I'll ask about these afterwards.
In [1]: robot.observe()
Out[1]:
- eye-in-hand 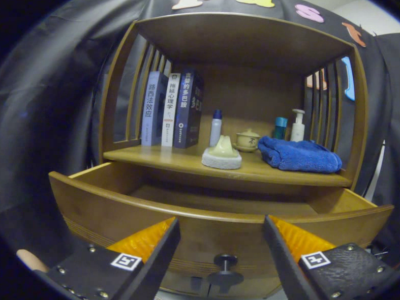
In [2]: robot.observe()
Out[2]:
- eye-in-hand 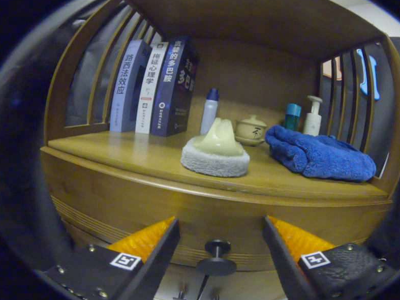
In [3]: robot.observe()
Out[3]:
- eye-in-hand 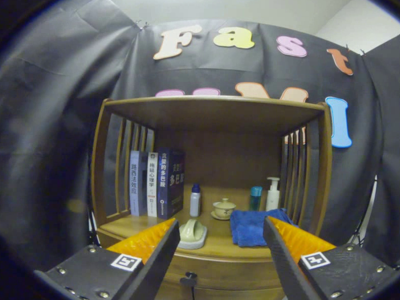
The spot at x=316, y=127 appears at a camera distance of 24.4 in.
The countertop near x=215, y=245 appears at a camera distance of 13.4 in.
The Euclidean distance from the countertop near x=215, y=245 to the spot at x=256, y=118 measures 15.5 in.
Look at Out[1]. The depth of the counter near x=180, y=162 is 12.2 in.
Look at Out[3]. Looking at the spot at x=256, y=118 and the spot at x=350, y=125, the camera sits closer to the spot at x=256, y=118.
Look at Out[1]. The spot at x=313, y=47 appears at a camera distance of 10.8 in.
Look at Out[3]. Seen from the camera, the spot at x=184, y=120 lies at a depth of 20.7 in.
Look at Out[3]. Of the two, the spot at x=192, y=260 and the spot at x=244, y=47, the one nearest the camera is the spot at x=192, y=260.
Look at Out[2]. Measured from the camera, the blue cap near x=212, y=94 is 14.9 in away.
